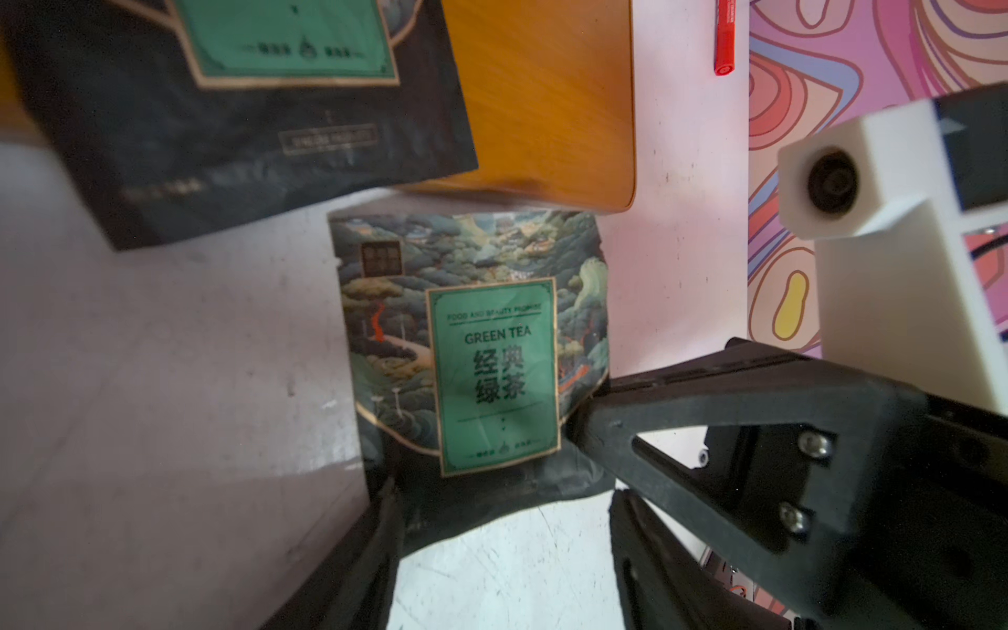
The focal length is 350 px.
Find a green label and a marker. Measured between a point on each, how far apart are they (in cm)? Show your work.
Green label: pixel (491, 324), depth ≈ 9.5 cm
Marker: pixel (722, 49), depth ≈ 32.9 cm
Gap in the image plane ≈ 31.1 cm
Depth gap = 32.9 - 9.5 = 23.4 cm
Total distance = √(gap in the image plane² + depth gap²) = √(31.1² + 23.4²) = 38.9 cm
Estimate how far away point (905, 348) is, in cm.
10.8
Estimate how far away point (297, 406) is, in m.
0.080
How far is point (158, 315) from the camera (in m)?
0.063
